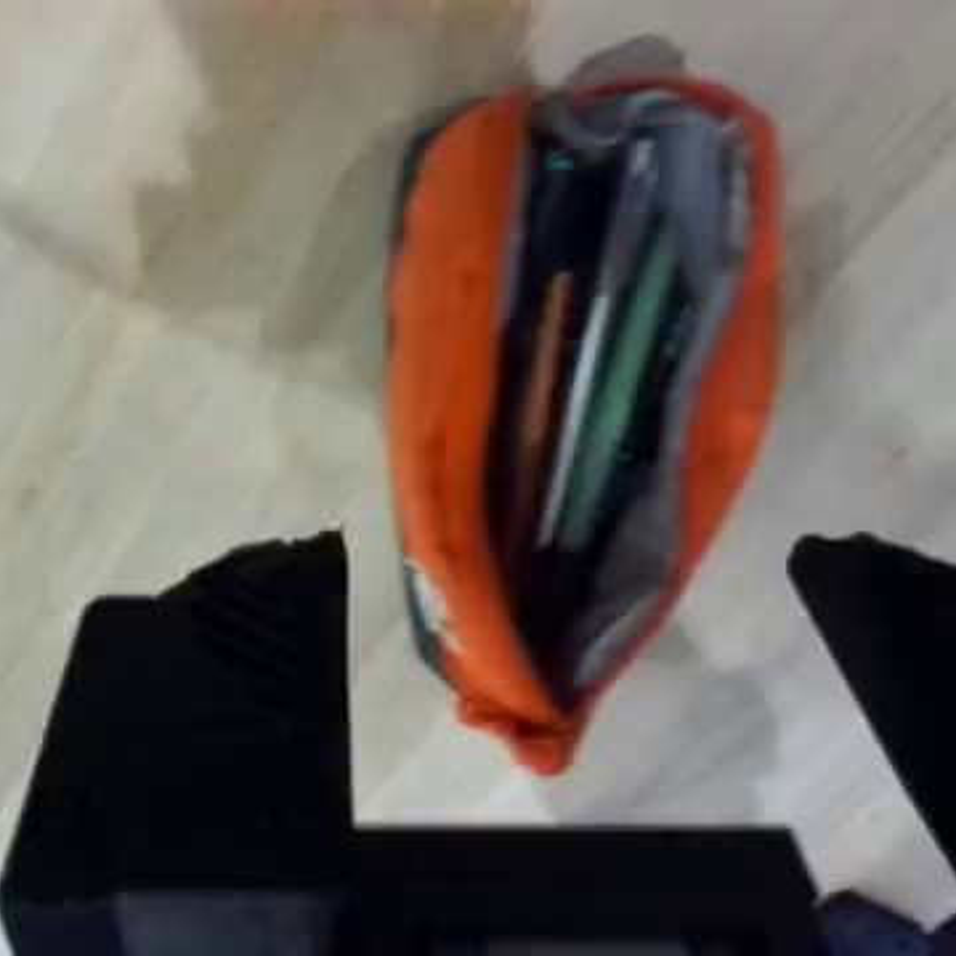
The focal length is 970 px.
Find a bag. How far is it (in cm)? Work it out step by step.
Position in the image: (588, 224)
Endpoints: (572, 753), (588, 90)
Apparent size = √((588 - 572)² + (753 - 90)²) = 663 px
Real size ≈ 19.6 cm
Distance from the camera = focal length × real size / apparent size = 970 × 19.6 / 663 = 28.7 cm
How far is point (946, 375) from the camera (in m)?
0.353
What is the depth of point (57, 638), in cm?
38.0
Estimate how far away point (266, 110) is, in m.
0.292
